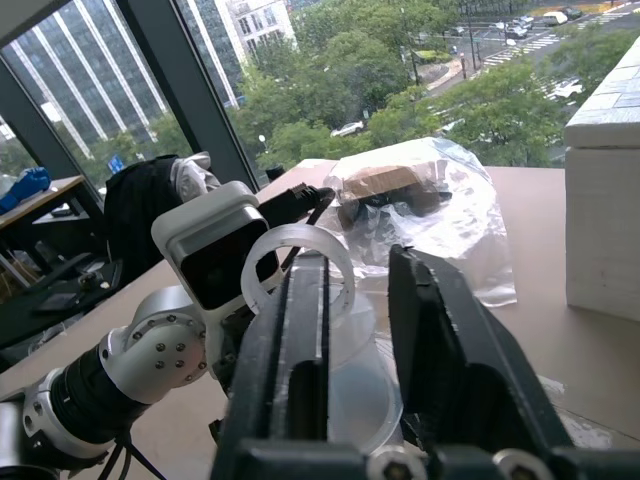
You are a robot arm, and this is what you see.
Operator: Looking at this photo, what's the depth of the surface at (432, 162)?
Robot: Around 0.51 meters
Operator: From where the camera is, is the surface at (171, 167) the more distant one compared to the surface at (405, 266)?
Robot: Yes
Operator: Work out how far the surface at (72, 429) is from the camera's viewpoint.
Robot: Around 0.25 meters
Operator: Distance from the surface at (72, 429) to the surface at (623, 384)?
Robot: Around 0.38 meters
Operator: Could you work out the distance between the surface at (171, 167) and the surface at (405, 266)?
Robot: Around 1.03 meters
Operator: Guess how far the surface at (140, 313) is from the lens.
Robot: Around 0.26 meters
